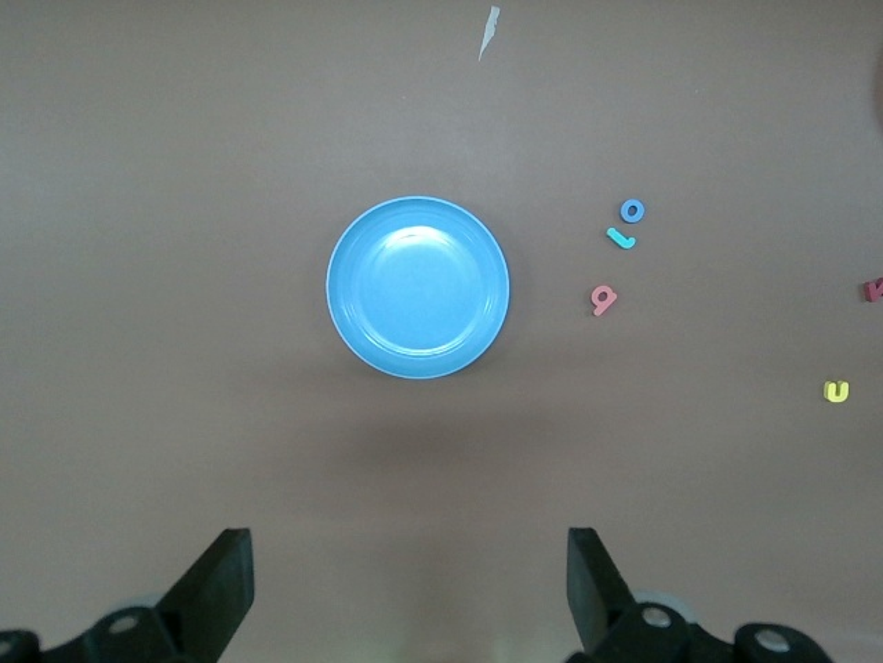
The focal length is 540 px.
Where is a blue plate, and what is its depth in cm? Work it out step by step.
Position in the image: (418, 286)
Edge pixels: (326, 287), (509, 287)
Apparent size = 509 − 326 = 183 px
True size ≈ 19.9 cm
Distance = focal length × true size / apparent size = 540 × 19.9 / 183 = 58.7 cm
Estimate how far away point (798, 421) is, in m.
0.630
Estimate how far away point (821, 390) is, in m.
0.623
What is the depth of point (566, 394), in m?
0.624
